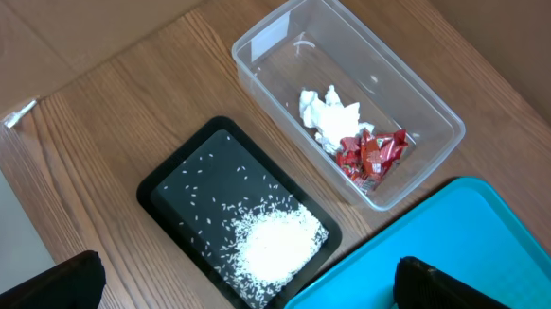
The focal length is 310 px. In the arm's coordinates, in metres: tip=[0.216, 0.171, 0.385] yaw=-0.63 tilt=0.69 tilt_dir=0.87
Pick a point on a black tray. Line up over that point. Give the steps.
Black tray: pixel (239, 174)
Where the gripper would land: (234, 238)
Offset right in the image ≈ 0.007 m
Offset up in the image ≈ 0.101 m
Image right, in the arm's axes = (cos(yaw), sin(yaw)) = (cos(-0.63), sin(-0.63)) = (0.808, -0.589)
Image up, in the arm's axes = (-sin(yaw), cos(yaw)) = (0.589, 0.808)
Move = offset right × image right + offset up × image up = 0.007 × (0.808, -0.589) + 0.101 × (0.589, 0.808) = (0.065, 0.077) m
New position = tip + move = (0.216, 0.171) + (0.065, 0.077) = (0.281, 0.248) m
Distance to move = √(0.065² + 0.077²) = 0.101 m
Lined up to begin with (within 0.02 m)? 0.101 ≥ 0.02, so no
